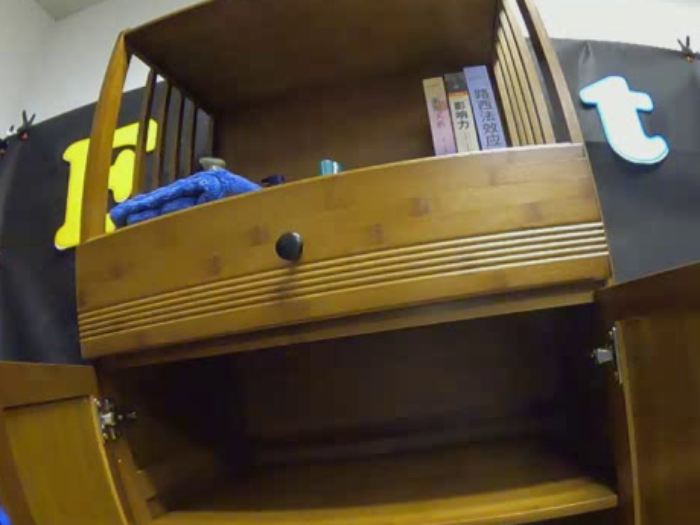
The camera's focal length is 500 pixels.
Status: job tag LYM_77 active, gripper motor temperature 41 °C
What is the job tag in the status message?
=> The job tag is LYM_77.
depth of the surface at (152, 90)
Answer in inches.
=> 27.9 inches
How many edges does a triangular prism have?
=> Nine edges
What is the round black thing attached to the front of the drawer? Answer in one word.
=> Knob
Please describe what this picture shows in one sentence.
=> A brown wooden cabinet with its lower doors open stands against a dark backdrop, with a few books and a blue cloth-like item on its upper shelf.
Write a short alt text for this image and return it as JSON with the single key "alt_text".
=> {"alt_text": "Low-angle view of a wooden cabinet with an open lower compartment and items on the shelf above"}
